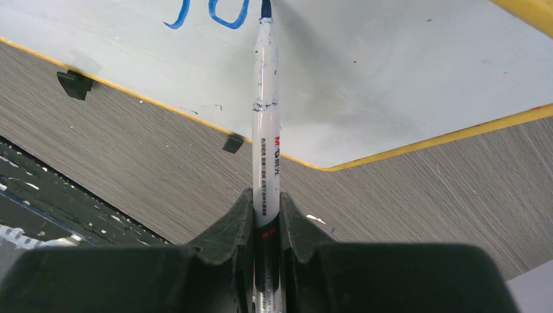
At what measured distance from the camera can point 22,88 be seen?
0.258 m

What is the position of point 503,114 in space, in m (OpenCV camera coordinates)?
(0.089, -0.016, 0.112)

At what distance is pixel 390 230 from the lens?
35.5 centimetres

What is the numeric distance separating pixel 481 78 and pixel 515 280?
0.462m

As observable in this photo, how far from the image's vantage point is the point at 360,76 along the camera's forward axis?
11.6 cm

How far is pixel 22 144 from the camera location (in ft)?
0.929

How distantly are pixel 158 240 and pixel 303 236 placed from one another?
0.318 m

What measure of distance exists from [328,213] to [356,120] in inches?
8.08

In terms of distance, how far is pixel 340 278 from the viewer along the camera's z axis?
0.108ft

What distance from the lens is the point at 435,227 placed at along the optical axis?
0.355 m

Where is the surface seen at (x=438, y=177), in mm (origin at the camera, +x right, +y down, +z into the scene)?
(181, 23, 320)

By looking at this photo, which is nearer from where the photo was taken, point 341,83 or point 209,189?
point 341,83

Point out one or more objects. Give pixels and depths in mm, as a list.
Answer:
- white marker (266, 125): 98 mm
- board (393, 71): 108 mm

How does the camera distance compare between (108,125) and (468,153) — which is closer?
(108,125)

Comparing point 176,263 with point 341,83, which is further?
point 341,83

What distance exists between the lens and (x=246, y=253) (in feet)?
0.277

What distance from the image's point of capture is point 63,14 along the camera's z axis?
0.471 ft

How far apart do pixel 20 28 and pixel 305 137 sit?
19.8 cm
